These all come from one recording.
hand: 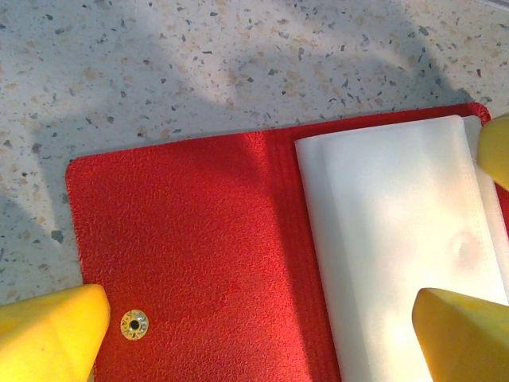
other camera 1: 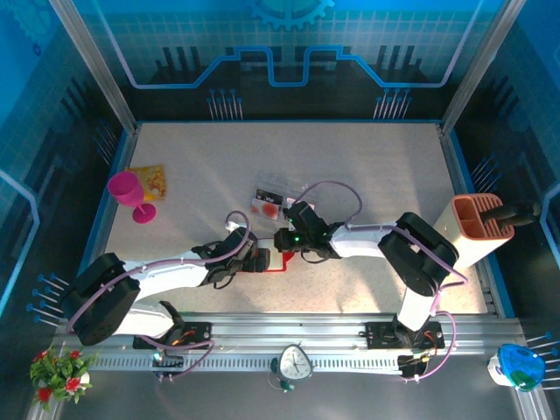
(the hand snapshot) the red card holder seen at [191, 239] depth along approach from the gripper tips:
0.6 inches
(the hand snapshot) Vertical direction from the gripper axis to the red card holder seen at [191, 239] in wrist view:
up
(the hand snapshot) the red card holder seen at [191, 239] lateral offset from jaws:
left: 0.9 inches
